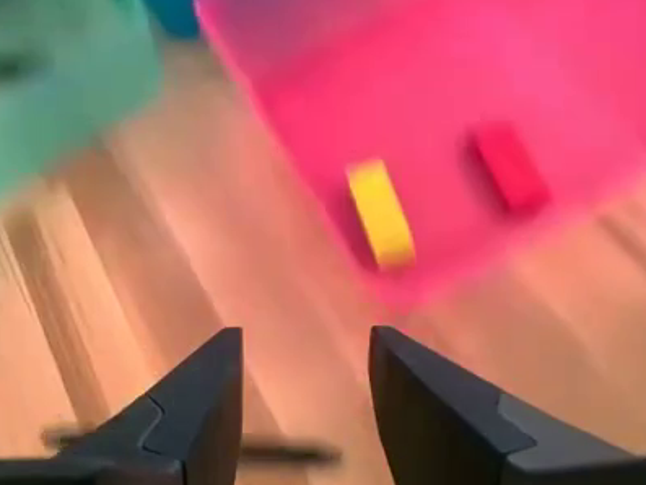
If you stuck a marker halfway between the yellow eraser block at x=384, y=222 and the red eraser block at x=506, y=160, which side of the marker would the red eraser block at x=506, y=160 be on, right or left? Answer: right
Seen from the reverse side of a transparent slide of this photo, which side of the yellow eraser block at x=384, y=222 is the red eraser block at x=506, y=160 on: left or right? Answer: left
